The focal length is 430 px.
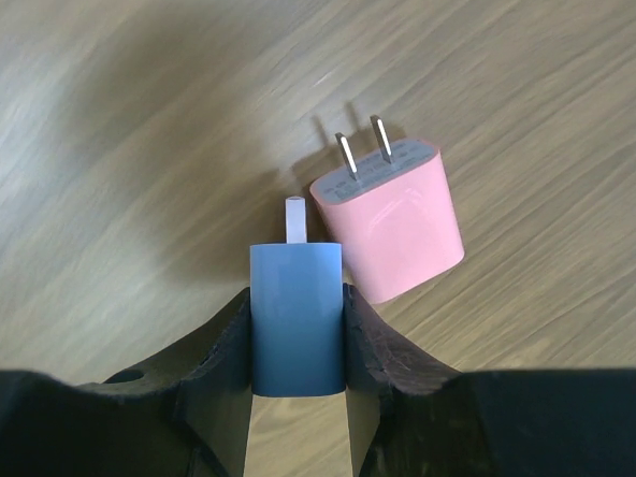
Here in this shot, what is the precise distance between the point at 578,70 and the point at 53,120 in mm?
190

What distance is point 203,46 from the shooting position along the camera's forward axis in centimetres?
12.6

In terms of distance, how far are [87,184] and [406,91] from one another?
0.11 m

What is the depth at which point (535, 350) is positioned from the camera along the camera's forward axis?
0.779ft

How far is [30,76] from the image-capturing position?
117 mm

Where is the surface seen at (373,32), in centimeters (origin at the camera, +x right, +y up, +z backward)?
(1.8, 6.8, -13.9)

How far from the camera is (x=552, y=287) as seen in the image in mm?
219

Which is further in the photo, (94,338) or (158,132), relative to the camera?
(94,338)

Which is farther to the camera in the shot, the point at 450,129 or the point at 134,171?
the point at 450,129

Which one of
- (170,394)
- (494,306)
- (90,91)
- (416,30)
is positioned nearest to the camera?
(170,394)

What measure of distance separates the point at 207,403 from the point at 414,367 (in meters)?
0.04

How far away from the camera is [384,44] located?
142mm

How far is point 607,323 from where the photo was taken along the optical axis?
24.8cm

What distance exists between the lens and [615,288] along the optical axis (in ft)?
0.77

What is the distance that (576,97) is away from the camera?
17.4 cm

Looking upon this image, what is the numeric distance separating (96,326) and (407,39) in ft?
0.49

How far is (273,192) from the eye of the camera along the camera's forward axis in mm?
152

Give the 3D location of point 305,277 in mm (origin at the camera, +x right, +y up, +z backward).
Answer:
(-3, -11, -115)

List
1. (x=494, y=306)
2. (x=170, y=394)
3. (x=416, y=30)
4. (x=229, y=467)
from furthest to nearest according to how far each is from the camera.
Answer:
(x=494, y=306)
(x=416, y=30)
(x=229, y=467)
(x=170, y=394)

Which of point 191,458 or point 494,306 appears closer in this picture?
point 191,458

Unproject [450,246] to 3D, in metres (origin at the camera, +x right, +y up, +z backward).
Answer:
(0.046, -0.003, -0.149)

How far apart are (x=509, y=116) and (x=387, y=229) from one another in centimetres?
7.6

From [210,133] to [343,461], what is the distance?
0.608 ft
